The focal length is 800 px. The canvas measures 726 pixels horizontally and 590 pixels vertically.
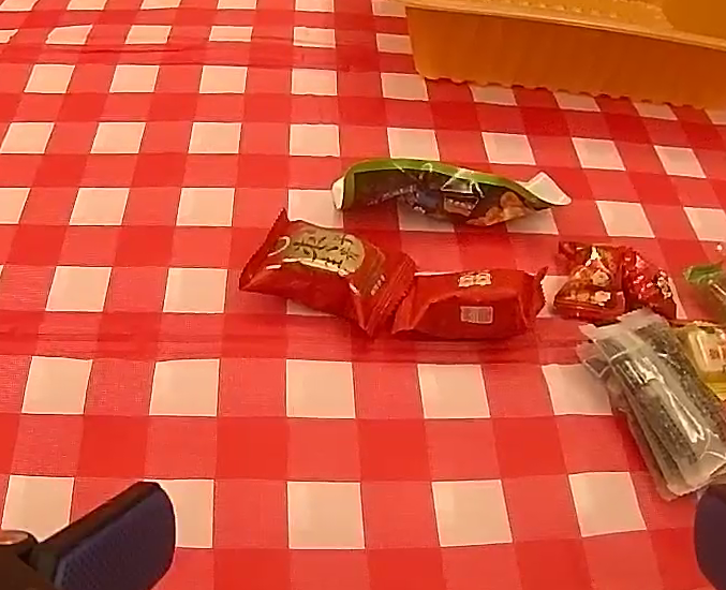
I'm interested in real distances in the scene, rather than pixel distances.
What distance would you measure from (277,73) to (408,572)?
31.9cm

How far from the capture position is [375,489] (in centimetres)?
30.1

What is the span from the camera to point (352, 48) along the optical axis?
506 mm

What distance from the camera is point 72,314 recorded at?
34.5 cm

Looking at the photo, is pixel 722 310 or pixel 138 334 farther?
pixel 722 310

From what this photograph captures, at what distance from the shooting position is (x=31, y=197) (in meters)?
0.395

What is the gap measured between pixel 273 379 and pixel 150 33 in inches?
11.43

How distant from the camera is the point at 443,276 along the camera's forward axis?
35.5cm

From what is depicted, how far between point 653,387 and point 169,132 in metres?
0.291

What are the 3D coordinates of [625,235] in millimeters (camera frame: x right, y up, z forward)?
(140, 32, 411)

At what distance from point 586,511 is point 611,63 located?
29.3cm

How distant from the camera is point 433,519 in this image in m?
0.294

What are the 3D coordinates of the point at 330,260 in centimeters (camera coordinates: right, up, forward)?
(-1.4, 1.5, 34.2)

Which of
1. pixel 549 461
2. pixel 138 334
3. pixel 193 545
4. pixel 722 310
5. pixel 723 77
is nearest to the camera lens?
pixel 193 545

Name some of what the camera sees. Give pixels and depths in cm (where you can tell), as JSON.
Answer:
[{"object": "green packet", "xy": [445, 185], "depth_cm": 38.4}, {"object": "clear silver-black packet", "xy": [671, 406]}]

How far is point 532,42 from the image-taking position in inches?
17.88

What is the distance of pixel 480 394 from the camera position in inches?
13.16

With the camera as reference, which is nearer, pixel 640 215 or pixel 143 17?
pixel 640 215
